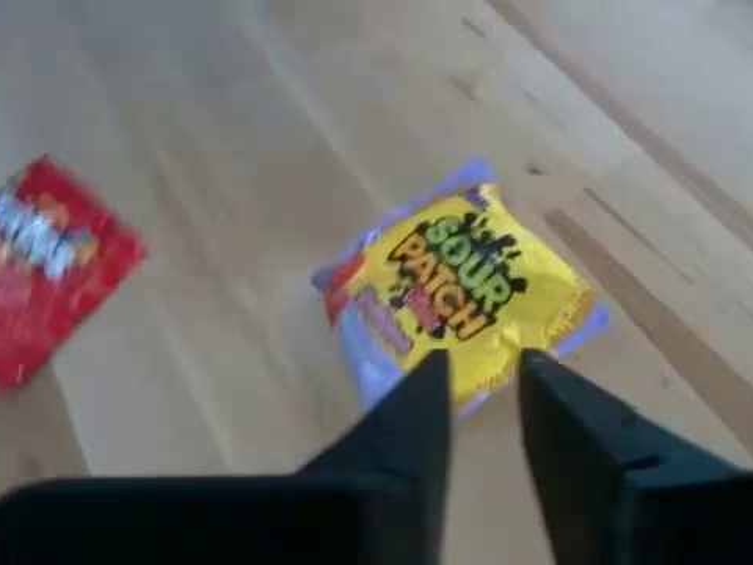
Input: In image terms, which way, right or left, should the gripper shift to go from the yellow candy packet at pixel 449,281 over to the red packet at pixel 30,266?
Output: left
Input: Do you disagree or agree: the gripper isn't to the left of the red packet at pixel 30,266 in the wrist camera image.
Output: agree
